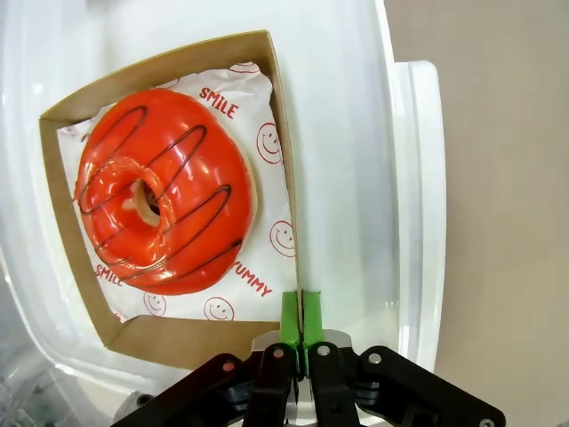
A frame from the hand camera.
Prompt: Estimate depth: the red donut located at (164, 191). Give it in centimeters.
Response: 11.6 centimeters

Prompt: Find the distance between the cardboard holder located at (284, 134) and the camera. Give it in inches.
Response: 5.1 inches

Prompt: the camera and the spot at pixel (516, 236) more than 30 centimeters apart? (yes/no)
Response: no

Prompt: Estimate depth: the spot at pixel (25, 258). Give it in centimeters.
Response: 20.5 centimeters

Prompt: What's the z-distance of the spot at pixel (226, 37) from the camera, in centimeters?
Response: 10.8 centimeters

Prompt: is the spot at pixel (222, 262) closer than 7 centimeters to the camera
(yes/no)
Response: no

